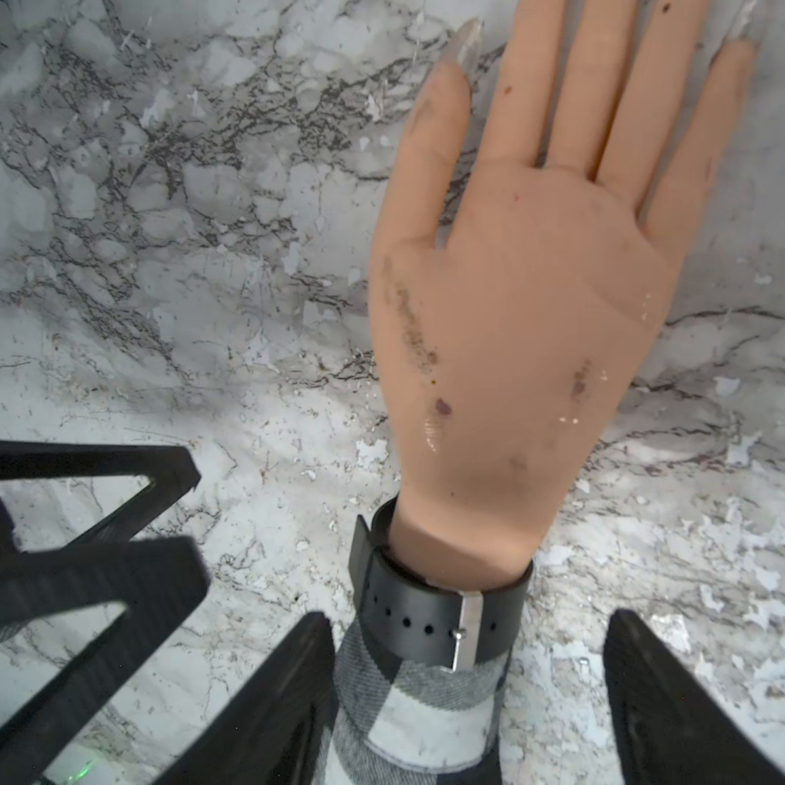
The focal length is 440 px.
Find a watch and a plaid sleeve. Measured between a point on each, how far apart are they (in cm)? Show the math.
Watch: pixel (447, 628), depth ≈ 12.6 cm
Plaid sleeve: pixel (416, 715), depth ≈ 12.9 cm
Difference across the image ≈ 2.7 cm
Depth difference = 12.9 - 12.6 = 0.3 cm
Straight-line distance = √(difference across the image² + depth difference²) = √(2.7² + 0.3²) = 2.7 cm
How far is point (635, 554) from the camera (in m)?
0.15
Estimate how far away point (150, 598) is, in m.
0.10
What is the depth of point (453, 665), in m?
0.13
